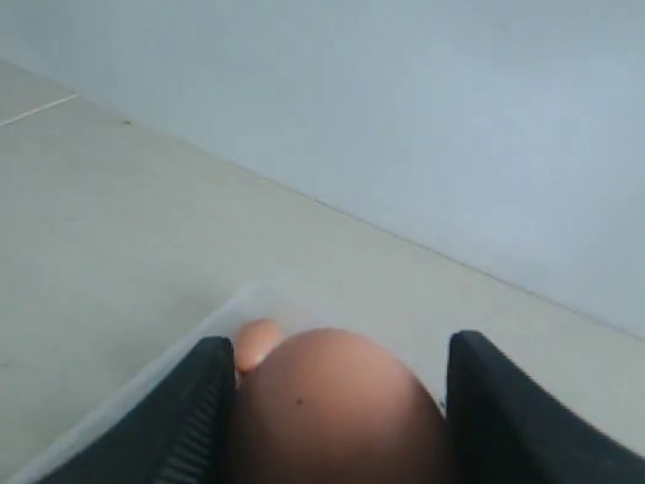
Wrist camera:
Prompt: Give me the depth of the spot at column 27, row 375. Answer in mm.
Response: about 499 millimeters

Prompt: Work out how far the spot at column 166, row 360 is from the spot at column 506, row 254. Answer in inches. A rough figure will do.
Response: about 13 inches

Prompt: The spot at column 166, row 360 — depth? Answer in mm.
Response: about 512 millimeters

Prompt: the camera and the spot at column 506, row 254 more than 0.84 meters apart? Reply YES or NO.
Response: NO

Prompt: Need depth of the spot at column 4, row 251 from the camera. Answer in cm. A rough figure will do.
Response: about 62 centimeters

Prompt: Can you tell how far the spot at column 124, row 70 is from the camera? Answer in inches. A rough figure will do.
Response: about 31 inches

